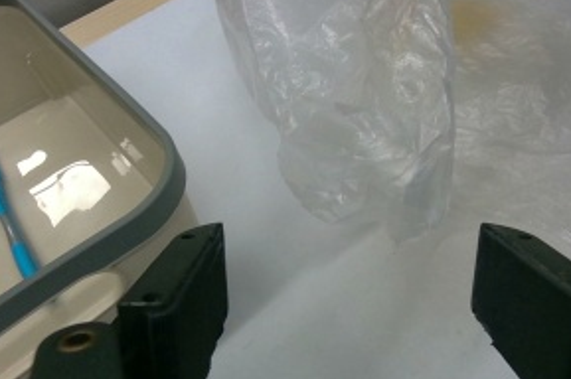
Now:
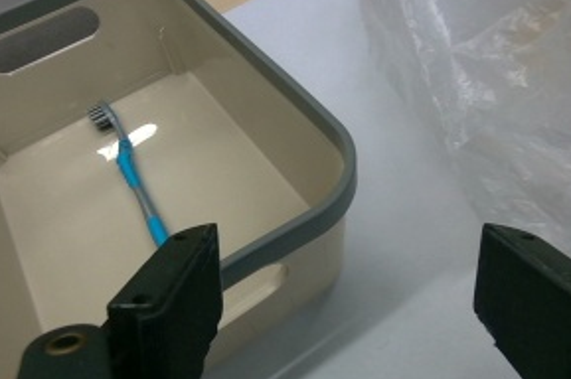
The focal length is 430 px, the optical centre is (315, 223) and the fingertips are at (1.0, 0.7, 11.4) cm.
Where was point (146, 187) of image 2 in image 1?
[12, 214]
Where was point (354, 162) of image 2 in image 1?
[176, 159]
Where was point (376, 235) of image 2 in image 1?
[245, 237]
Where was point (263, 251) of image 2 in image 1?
[83, 259]
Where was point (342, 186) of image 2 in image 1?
[163, 183]
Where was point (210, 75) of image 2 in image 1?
[80, 98]
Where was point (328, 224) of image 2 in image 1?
[155, 225]
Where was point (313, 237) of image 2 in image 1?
[139, 241]
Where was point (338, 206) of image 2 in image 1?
[163, 204]
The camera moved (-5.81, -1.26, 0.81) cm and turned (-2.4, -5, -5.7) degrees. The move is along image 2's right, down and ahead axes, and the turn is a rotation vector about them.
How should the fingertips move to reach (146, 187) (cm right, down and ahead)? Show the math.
Match in image 1: (12, 214)
Lens distortion: small
With the camera's turn undone = (12, 214) rotated by (2.4, 5, 5.7) degrees = (67, 170)
Disparity in x = 67 - 146 = -79 px
Pixels from centre = 67 - 315 = -248 px
Depth = (focal length * move right - pixels from centre * move ahead) / disparity = (430 * (-5.81) - (-248) * 0.81) / (-79) = (-2498.3 - (-200.88)) / (-79) = -2297.42 / (-79) = 29.1 cm
Right of the camera = (x - centre x) * depth / focal length = (146 - 315) * 29.1 / 430 = -11.4 cm
Down from the camera = (y - centre y) * depth / focal length = (187 - 223) * 29.1 / 430 = -2.4 cm
Offset = (right, down, depth) - fingertips = (-11.4, -2.4, 29.1) - (1.0, 0.7, 11.4) = (-12.4, -3.1, 17.7) cm
Between the fingers? no
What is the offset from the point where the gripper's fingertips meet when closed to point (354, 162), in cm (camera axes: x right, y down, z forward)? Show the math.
Match in image 1: (176, 159)
Lens distortion: small
With the camera's turn undone = (176, 159) rotated by (2.4, 5, 5.7) degrees = (223, 131)
Disparity in x = 223 - 354 = -131 px
Pixels from centre = 223 - 315 = -92 px
Depth = (focal length * move right - pixels from centre * move ahead) / disparity = (430 * (-5.81) - (-92) * 0.81) / (-131) = (-2498.3 - (-74.52)) / (-131) = -2423.78 / (-131) = 18.5 cm
Right of the camera = (x - centre x) * depth / focal length = (354 - 315) * 18.5 / 430 = 1.7 cm
Down from the camera = (y - centre y) * depth / focal length = (162 - 223) * 18.5 / 430 = -2.6 cm
Offset = (right, down, depth) - fingertips = (1.7, -2.6, 18.5) - (1.0, 0.7, 11.4) = (0.7, -3.3, 7.1) cm
Between the fingers? no
